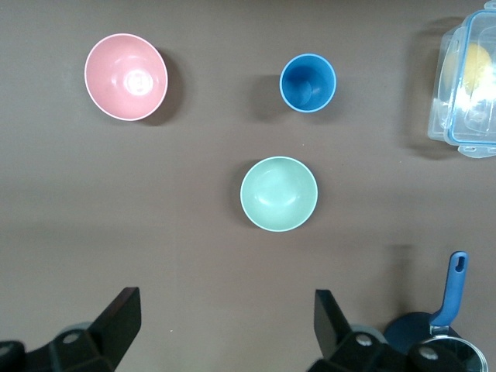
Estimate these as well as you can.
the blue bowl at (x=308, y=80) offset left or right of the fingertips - 11.7 cm right
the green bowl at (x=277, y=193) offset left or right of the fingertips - 6.8 cm right
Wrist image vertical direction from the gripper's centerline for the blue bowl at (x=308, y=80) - up
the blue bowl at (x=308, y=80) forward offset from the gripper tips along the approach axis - 38.1 cm
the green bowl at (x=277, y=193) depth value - 57.3 cm
